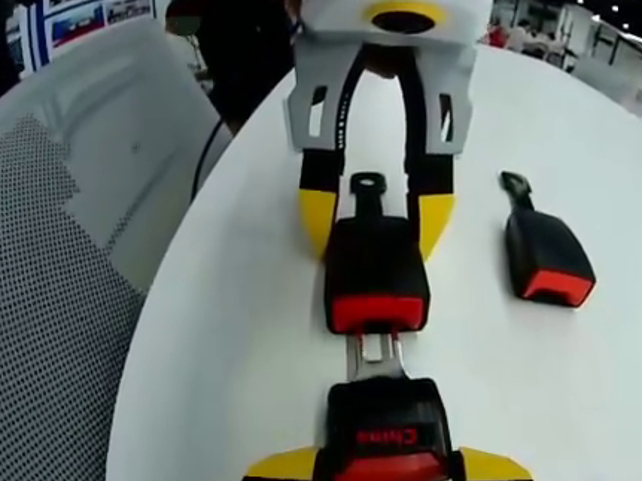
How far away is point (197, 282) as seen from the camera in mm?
202

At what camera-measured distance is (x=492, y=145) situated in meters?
0.322

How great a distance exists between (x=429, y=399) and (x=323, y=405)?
54 millimetres

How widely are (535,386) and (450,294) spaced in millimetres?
75

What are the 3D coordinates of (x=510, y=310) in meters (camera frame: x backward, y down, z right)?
(-0.163, 0.040, 0.114)

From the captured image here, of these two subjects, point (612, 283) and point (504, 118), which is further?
point (504, 118)

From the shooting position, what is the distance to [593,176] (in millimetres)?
285

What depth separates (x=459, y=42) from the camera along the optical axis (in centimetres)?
12.7

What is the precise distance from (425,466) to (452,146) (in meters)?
0.159

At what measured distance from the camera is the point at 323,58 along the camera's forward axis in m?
0.143

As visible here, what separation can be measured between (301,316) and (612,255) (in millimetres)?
265

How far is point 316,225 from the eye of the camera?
7.14 inches

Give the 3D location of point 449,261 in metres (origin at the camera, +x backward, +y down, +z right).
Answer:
(-0.195, 0.012, 0.084)

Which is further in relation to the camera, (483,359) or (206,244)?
(206,244)

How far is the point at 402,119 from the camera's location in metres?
0.370

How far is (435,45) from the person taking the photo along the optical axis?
136mm

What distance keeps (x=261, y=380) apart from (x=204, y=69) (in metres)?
1.636

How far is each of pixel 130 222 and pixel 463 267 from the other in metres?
0.375

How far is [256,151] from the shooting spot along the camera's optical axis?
32.9 centimetres

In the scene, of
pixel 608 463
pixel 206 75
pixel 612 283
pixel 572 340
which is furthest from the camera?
pixel 206 75

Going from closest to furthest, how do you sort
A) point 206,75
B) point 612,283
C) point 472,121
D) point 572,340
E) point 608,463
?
point 608,463
point 572,340
point 612,283
point 472,121
point 206,75

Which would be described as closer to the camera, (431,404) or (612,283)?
(431,404)

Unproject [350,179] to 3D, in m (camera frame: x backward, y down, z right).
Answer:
(-0.253, -0.050, 0.023)
